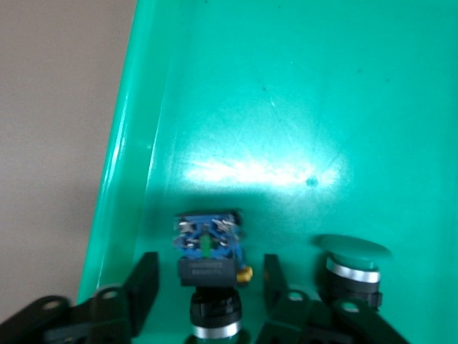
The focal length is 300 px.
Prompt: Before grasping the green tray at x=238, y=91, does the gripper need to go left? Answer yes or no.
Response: no

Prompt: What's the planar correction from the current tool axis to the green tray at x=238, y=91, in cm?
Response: 1.5 right / 10.2 up

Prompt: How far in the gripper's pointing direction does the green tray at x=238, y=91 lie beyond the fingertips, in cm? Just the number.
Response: 4.7

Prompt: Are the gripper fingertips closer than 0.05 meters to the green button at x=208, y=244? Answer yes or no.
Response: yes

